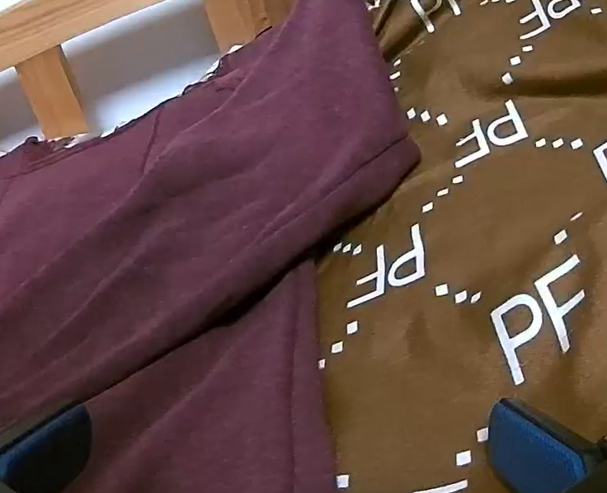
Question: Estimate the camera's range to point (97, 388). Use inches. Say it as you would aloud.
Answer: Ten inches

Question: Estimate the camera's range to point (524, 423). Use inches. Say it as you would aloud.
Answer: Five inches

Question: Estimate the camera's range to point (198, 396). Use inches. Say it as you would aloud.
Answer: Nine inches

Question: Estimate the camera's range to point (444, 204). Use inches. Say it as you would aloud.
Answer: Nine inches

